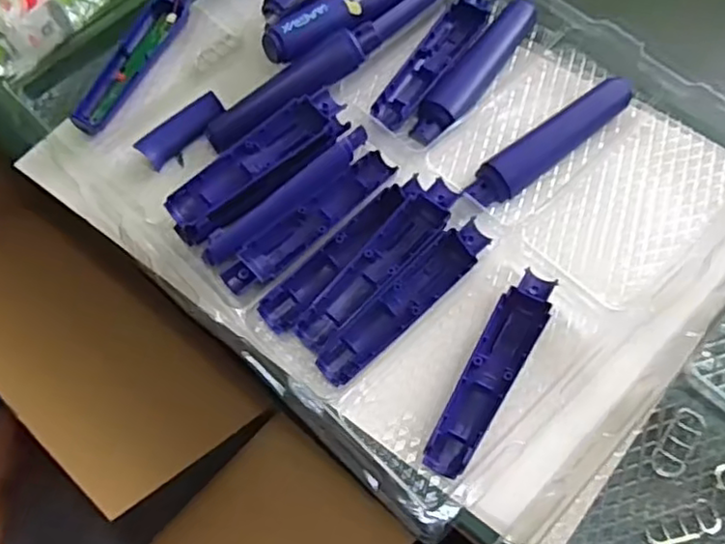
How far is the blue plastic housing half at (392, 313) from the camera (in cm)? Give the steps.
Edges: (322, 375), (480, 231)
Real size: about 16.4 cm
Size in pixels = sqrt((480 - 322)^2 + (375 - 231)^2) = 214 px
Focal length: about 660 px
Distance = focal length * real size / size in pixels = 660 * 16.4 / 214 = 50.6 cm
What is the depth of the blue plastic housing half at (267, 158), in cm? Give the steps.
Edges: (175, 227), (339, 104)
Real size: about 16.9 cm
Size in pixels = sqrt((339 - 175)^2 + (227 - 104)^2) = 205 px
Distance = focal length * real size / size in pixels = 660 * 16.9 / 205 = 54.4 cm
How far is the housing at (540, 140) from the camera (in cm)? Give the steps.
Edges: (472, 198), (631, 87)
Real size: about 16.3 cm
Size in pixels = sqrt((631 - 472)^2 + (198 - 87)^2) = 194 px
Distance = focal length * real size / size in pixels = 660 * 16.3 / 194 = 55.5 cm
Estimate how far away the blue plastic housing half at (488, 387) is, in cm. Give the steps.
Edges: (540, 278), (438, 475)
Real size: about 16.3 cm
Size in pixels = sqrt((540 - 438)^2 + (475 - 278)^2) = 222 px
Distance = focal length * real size / size in pixels = 660 * 16.3 / 222 = 48.5 cm
